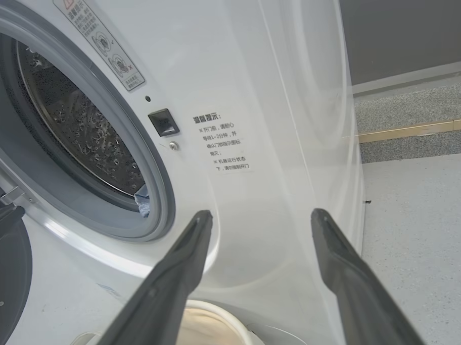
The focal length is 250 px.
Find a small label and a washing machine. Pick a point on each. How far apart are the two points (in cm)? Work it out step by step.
Small label: at (219, 134), depth ≈ 18.0 cm
Washing machine: at (174, 100), depth ≈ 17.3 cm
Offset in the image plane ≈ 3.8 cm
Depth offset = 18.0 - 17.3 = 0.7 cm
Distance = √(offset in the image plane² + depth offset²) = √(3.8² + 0.7²) = 3.9 cm
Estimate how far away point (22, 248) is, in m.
0.431
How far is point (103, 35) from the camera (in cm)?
18.1
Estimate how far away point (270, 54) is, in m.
0.174
